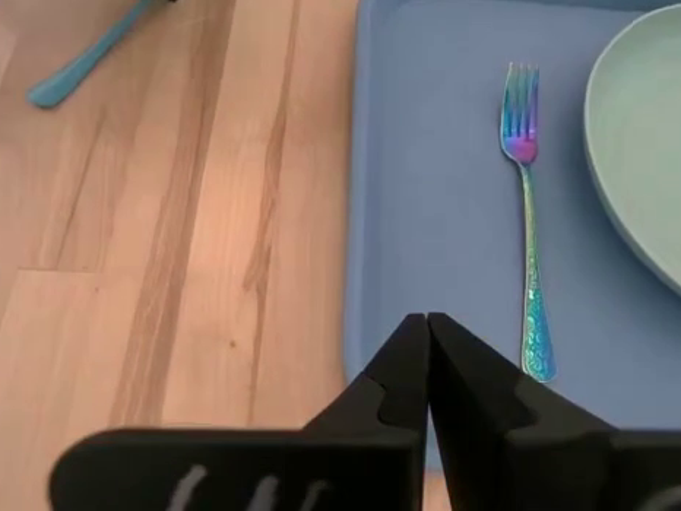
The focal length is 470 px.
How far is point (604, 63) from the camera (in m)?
0.303
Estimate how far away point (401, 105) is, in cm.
32.0
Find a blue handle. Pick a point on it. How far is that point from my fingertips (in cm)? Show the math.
Where the fingertips would meet: pixel (423, 331), depth ~ 10.9 cm
Blue handle: pixel (56, 88), depth ~ 30.7 cm
Forward = object depth - fingertip depth = 30.7 - 10.9 = 19.8 cm
Right of the fingertips ~ -22.1 cm
Down from the fingertips ~ -12.5 cm
Straight-line distance = sqrt(forward**2 + right**2 + down**2) = sqrt(19.8**2 + (-22.1)**2 + (-12.5)**2) = 32.2 cm
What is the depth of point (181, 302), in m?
0.264
